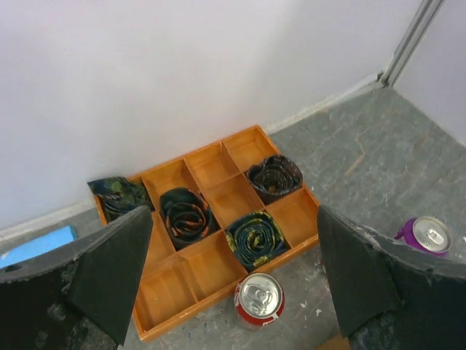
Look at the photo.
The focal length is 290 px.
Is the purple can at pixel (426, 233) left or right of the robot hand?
right
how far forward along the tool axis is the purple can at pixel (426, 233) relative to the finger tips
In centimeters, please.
10.9
